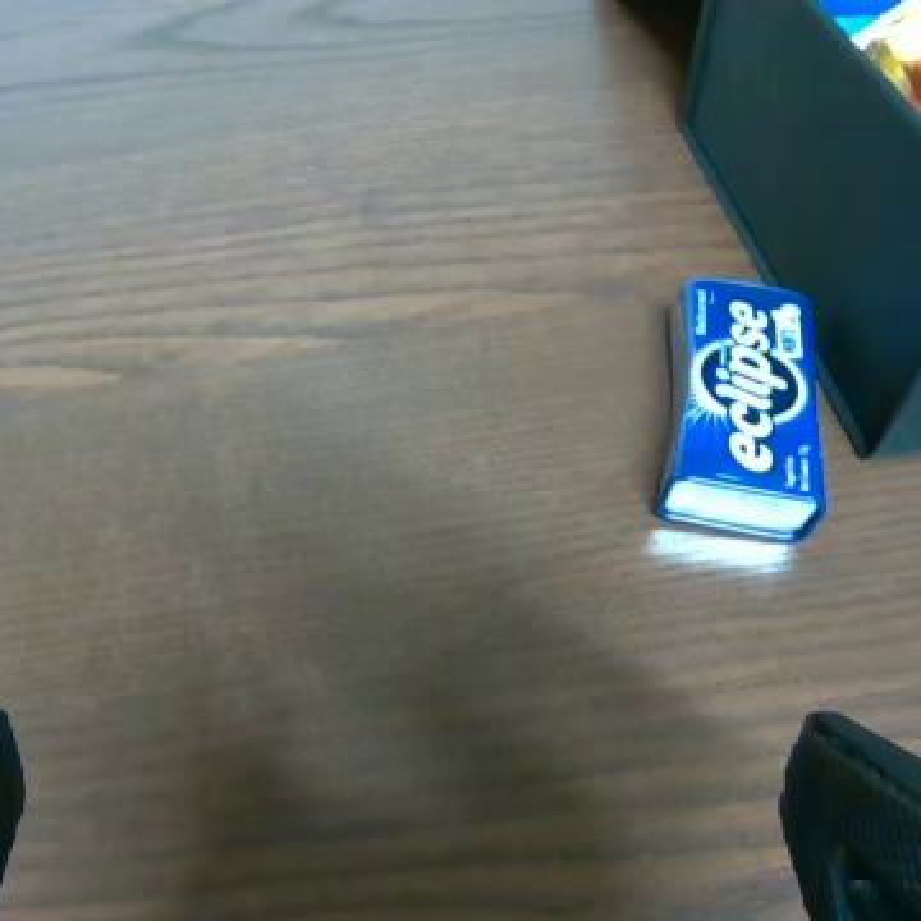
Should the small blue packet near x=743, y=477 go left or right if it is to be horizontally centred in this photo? Left
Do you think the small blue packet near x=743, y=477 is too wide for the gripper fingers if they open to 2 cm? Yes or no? Yes
